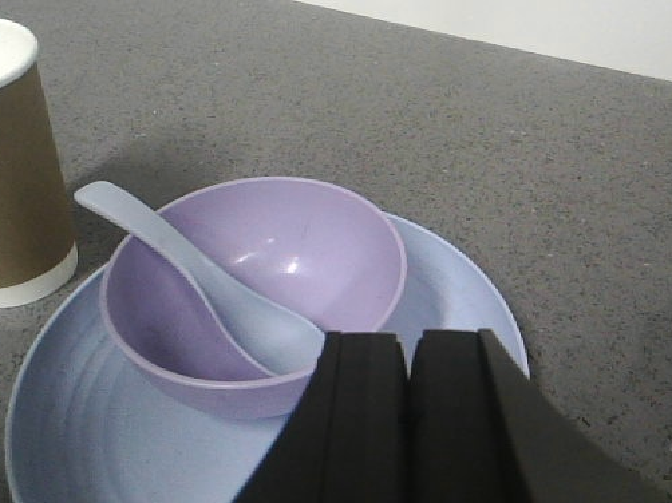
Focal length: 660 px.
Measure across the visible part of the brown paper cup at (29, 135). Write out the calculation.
Actual size: about 14.4 cm
Opposite edges: (29, 30), (29, 303)
Apparent size = 303 - 30 = 273 px
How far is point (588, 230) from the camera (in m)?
0.425
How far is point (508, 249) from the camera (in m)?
0.408
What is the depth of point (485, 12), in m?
0.627
